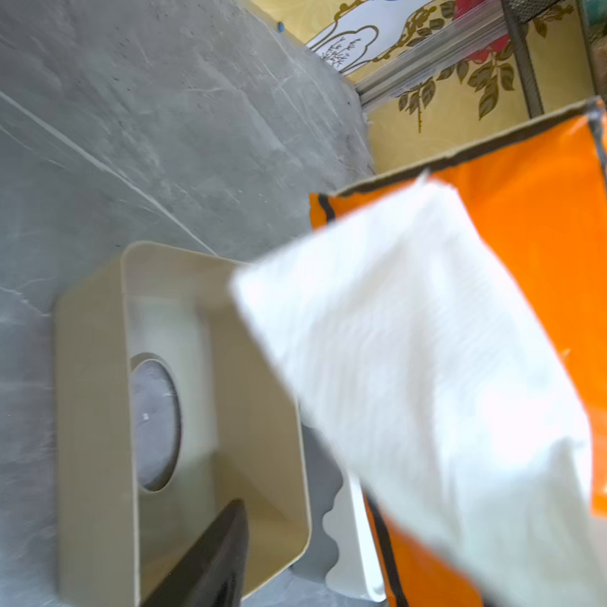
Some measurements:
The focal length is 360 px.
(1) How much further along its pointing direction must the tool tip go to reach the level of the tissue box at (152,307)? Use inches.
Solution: 7.4 in
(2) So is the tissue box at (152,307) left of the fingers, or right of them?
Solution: left
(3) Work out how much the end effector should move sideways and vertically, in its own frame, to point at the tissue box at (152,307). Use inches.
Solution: left by 6.1 in / down by 1.2 in
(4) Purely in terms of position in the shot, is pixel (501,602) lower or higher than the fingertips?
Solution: lower
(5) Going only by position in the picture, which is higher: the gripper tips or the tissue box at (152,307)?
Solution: the tissue box at (152,307)
